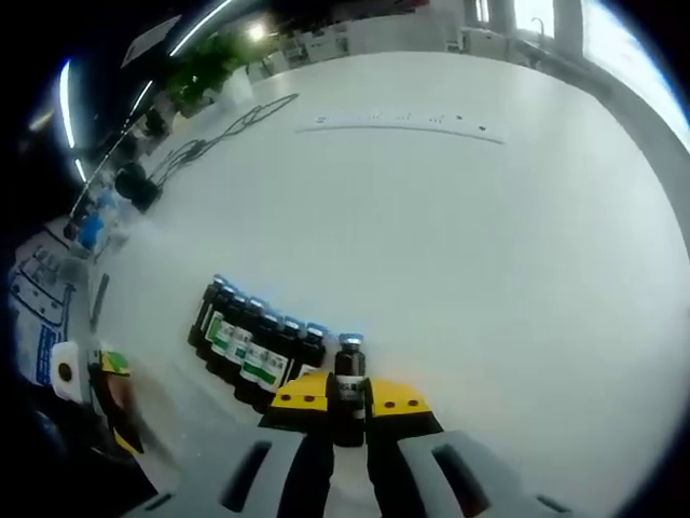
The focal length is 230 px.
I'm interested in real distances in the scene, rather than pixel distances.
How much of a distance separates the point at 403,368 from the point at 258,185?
0.834 ft

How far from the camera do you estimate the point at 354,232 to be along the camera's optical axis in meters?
0.18

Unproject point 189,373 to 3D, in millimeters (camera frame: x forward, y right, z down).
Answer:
(154, -159, 103)

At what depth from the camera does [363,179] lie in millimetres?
208

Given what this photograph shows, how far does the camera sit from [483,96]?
0.833 ft

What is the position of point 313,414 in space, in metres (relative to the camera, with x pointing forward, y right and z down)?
(0.069, -0.016, 0.054)

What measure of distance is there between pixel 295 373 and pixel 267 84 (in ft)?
3.02

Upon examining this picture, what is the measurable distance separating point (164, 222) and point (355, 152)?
36.0 cm

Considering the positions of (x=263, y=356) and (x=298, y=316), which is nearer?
(x=263, y=356)

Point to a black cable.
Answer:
(226, 134)

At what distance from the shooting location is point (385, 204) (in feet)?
0.61

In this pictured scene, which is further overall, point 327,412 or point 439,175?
point 439,175

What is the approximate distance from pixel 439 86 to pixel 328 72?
36.9 cm

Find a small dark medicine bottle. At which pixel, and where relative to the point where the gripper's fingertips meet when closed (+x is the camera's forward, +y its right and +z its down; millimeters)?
(347, 378), offset (-21, -16, 2)

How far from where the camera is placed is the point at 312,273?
0.564ft

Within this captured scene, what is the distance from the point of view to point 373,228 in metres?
0.18

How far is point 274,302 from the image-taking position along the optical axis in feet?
0.55

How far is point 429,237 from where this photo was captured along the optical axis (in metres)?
0.16

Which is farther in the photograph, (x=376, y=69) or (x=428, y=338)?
(x=376, y=69)
